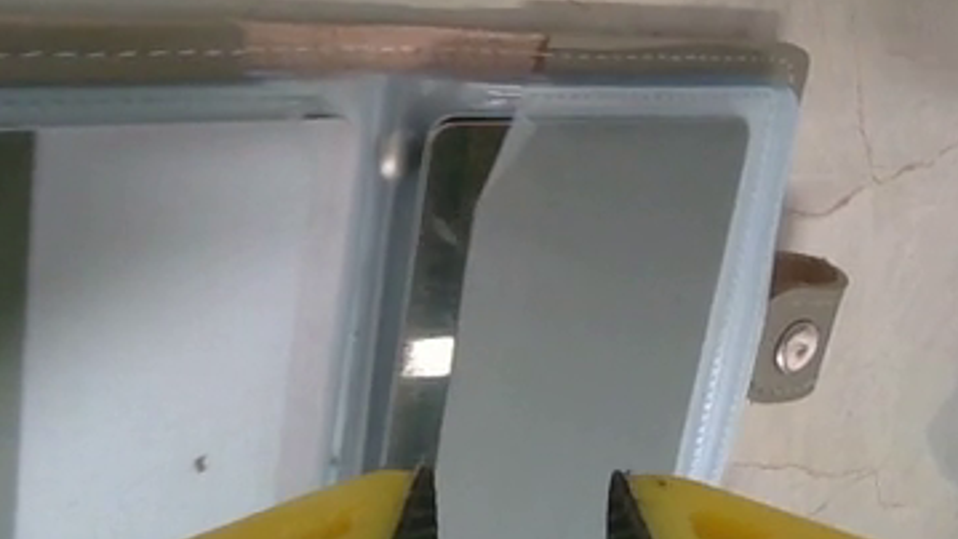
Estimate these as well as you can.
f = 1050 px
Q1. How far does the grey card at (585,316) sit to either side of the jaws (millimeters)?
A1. 9 millimeters to the right

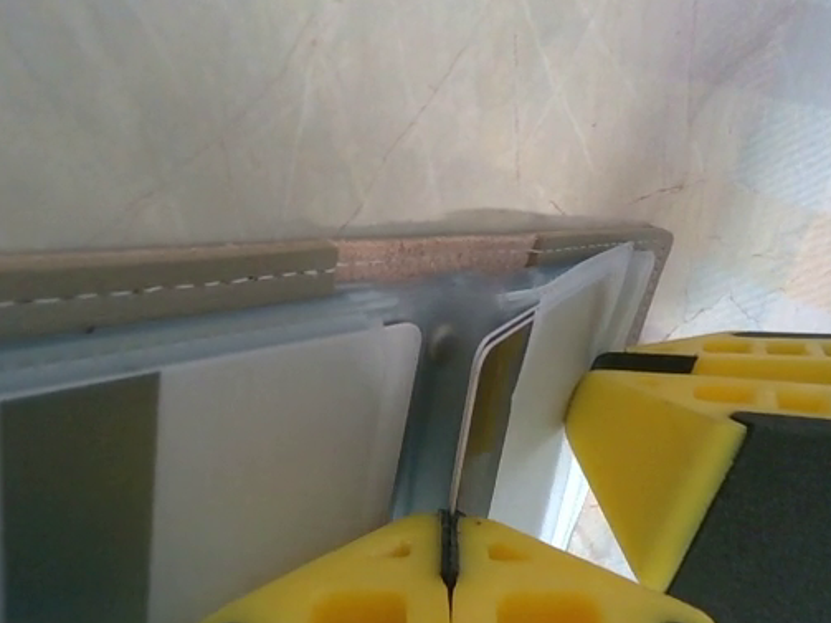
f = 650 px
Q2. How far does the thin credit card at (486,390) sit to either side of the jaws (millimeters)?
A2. 5 millimeters to the right

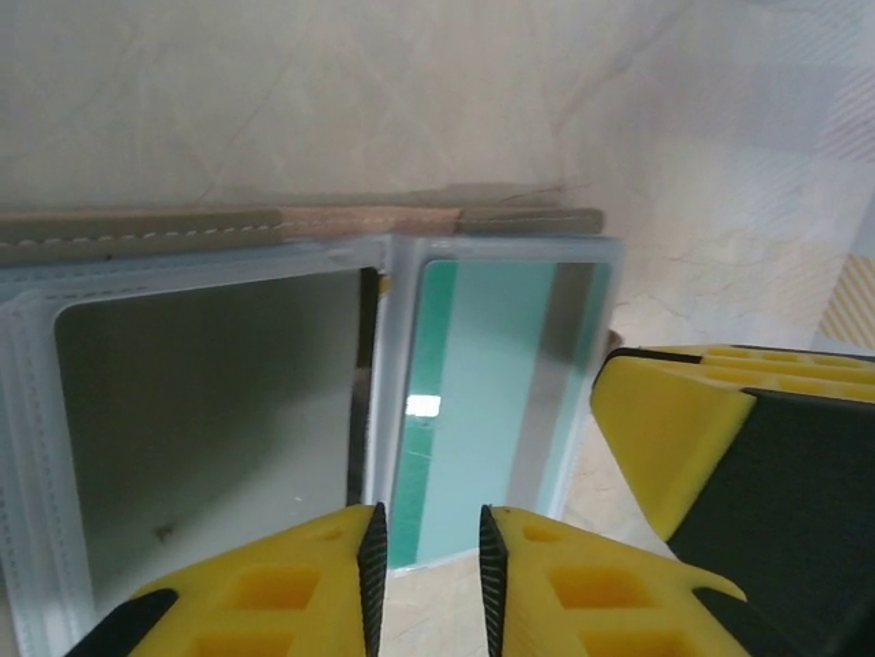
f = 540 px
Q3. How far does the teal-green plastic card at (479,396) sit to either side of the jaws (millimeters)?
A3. 12 millimeters to the right

